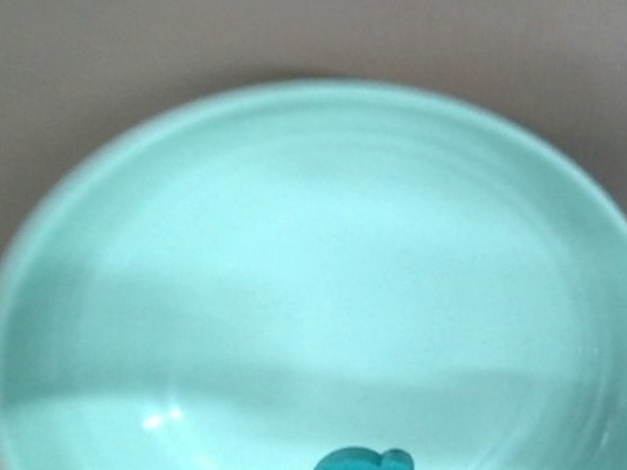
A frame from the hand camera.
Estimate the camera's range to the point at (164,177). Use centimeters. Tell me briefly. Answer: 18.8 cm.
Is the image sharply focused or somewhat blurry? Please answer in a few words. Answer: Somewhat blurry.
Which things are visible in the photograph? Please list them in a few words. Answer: A pale turquoise plate, a small teal object and a greyish-brown surface.
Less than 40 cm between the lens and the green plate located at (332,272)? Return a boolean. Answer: True
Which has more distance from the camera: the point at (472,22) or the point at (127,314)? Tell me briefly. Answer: It would be the point at (127,314).
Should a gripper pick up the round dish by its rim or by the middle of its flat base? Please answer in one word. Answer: Rim
